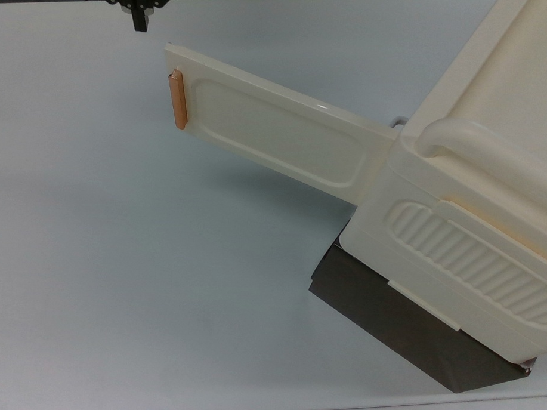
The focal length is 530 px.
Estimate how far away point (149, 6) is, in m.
0.622
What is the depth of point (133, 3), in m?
0.618
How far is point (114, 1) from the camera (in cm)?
61.2
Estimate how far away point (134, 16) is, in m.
0.633
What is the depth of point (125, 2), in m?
0.612
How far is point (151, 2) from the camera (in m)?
0.617
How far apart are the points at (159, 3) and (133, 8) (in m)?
0.035
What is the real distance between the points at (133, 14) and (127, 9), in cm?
0.9
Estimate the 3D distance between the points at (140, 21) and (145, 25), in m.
0.011
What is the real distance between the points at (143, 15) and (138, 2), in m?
0.023
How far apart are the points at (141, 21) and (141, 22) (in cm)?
0.1
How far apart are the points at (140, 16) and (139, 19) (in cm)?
0.6
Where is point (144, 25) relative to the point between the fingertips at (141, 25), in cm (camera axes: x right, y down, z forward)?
0.6, 0.4, -1.1
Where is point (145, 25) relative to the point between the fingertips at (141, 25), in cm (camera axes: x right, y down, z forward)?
0.6, 0.4, -1.2
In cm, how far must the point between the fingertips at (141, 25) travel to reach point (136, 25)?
1.5
